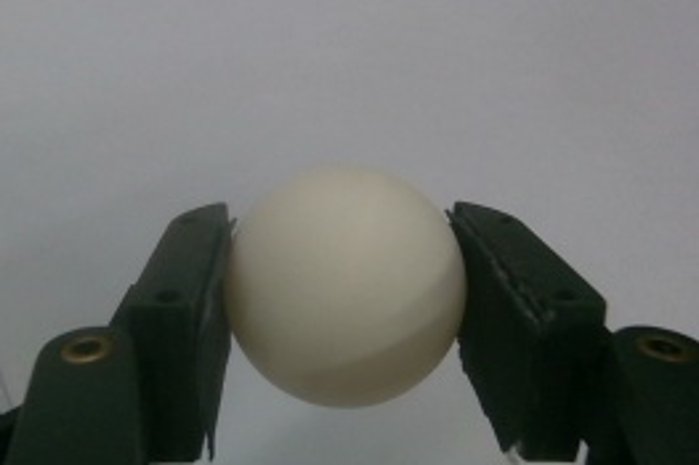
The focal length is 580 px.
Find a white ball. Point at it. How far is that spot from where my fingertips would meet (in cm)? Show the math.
Where the fingertips would meet: pixel (333, 254), depth: about 11.4 cm
White ball: pixel (325, 317), depth: about 7.5 cm
Forward = object depth - fingertip depth = 7.5 - 11.4 = -3.9 cm
Right of the fingertips: about -0.4 cm
Down from the fingertips: about 0.6 cm
Straight-line distance = sqrt(forward^2 + right^2 + down^2) = sqrt((-3.9)^2 + (-0.4)^2 + 0.6^2) = 4.0 cm
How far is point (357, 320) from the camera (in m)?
0.075
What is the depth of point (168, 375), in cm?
7.3
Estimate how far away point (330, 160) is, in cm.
26.0
